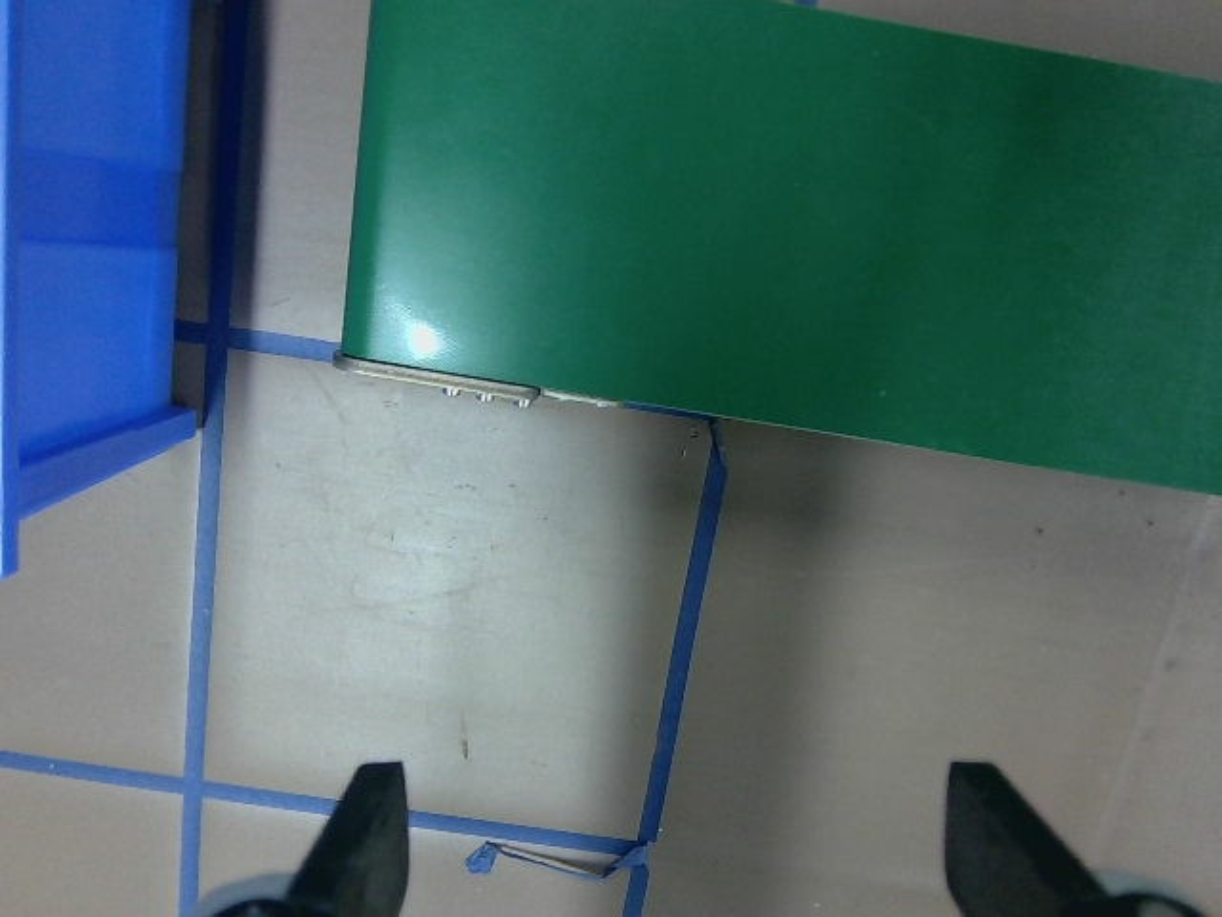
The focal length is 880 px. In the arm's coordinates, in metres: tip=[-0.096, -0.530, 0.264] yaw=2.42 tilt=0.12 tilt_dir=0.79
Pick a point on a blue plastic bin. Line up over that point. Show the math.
Blue plastic bin: pixel (96, 67)
Where the gripper would land: (645, 458)
Gap right in the picture ≈ -0.197 m
Gap up in the picture ≈ 0.161 m
Picture right, in the arm's axes = (cos(yaw), sin(yaw)) = (cos(2.42), sin(2.42)) = (-0.751, 0.661)
Picture up, in the arm's axes = (-sin(yaw), cos(yaw)) = (-0.661, -0.751)
Move = gap right × picture right + gap up × picture up = -0.197 × (-0.751, 0.661) + 0.161 × (-0.661, -0.751) = (0.042, -0.251) m
Goal = tip + move = (-0.096, -0.530) + (0.042, -0.251) = (-0.054, -0.781) m
Length of the move = √(0.042² + (-0.251)²) = 0.254 m
Already lined up (within 0.02 m)? 0.254 ≥ 0.02, so no
